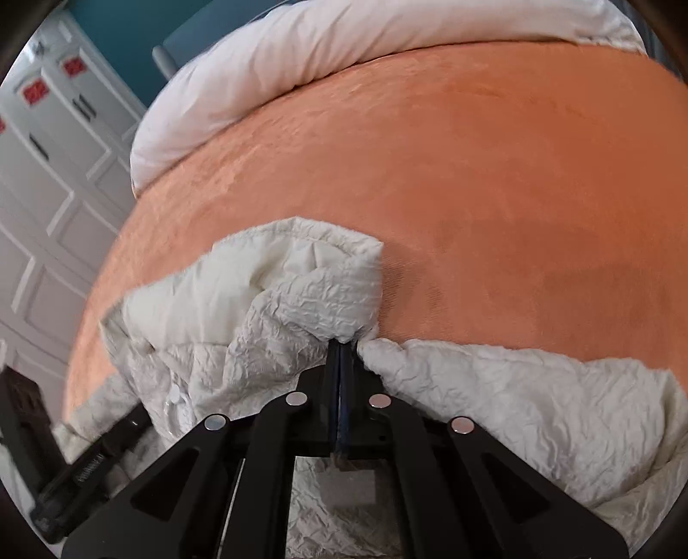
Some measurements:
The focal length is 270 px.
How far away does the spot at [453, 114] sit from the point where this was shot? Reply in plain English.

The distance from the camera to the spot at [453, 114] is 6.9 inches.

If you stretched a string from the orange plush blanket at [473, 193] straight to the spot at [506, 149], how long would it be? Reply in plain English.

The Euclidean distance from the orange plush blanket at [473, 193] to the spot at [506, 149] measures 2.0 inches.

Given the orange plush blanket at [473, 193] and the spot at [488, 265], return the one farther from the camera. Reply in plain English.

Of the orange plush blanket at [473, 193] and the spot at [488, 265], the one farther from the camera is the orange plush blanket at [473, 193].

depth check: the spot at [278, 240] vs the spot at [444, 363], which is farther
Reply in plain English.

Comparing the spot at [278, 240] with the spot at [444, 363], the object at greater depth is the spot at [278, 240].

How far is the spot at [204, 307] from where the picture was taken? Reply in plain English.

The z-distance from the camera to the spot at [204, 307] is 4.8 inches.

